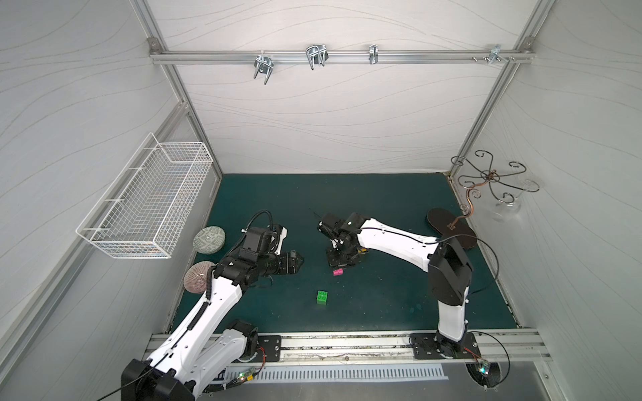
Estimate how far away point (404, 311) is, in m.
0.826
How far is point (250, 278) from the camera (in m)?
0.555
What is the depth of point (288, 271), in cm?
68.6
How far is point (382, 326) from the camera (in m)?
0.796
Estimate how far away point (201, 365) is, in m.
0.500
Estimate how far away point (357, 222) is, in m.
0.626
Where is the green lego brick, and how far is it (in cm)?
(321, 297), 81.9 cm
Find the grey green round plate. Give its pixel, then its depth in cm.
(210, 240), 98.1 cm
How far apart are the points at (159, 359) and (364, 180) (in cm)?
98.9
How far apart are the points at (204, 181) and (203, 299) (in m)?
0.400
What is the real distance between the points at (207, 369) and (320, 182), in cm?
86.0
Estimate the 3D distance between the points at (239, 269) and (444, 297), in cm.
44.3
